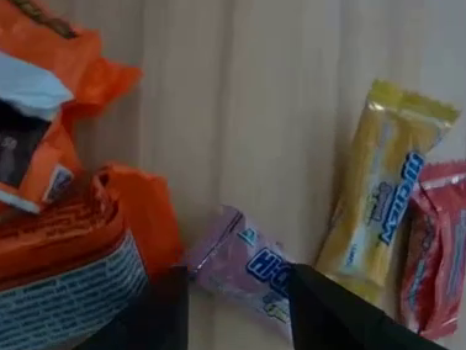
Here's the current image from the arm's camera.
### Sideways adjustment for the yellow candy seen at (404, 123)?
right 49 millimetres

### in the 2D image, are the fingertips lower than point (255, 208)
yes

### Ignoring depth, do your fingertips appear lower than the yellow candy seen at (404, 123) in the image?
yes

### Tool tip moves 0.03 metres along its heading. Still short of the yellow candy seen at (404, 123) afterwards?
no

